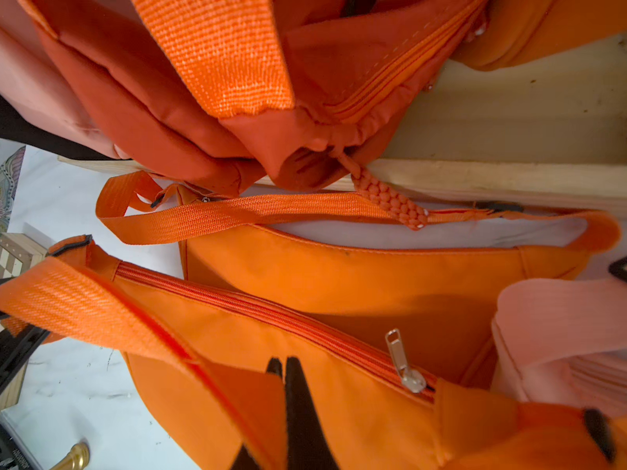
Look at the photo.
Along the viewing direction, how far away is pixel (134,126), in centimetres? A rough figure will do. 10 centimetres
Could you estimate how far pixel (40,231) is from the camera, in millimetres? 396 millimetres
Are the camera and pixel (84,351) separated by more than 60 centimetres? no
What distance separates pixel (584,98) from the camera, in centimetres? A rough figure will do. 18 centimetres
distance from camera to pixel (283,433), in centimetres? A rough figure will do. 7 centimetres
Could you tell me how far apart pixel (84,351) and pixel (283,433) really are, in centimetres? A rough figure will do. 43 centimetres
